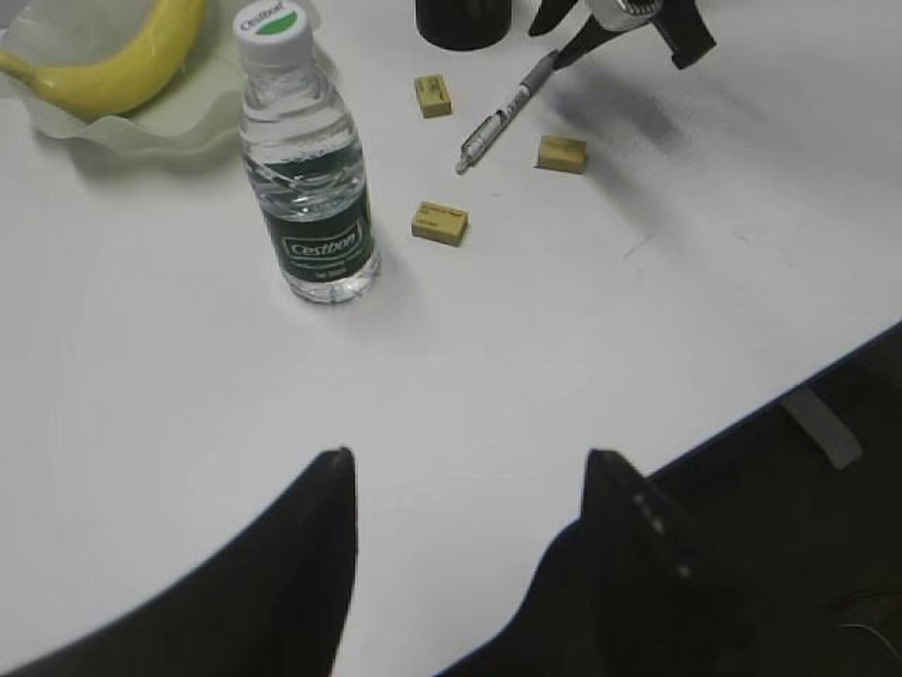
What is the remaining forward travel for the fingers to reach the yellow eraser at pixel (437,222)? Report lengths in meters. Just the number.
0.33
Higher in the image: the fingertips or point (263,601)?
the fingertips
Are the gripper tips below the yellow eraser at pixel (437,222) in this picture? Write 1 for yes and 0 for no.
1
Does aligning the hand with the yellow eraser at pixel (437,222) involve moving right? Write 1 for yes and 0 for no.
0
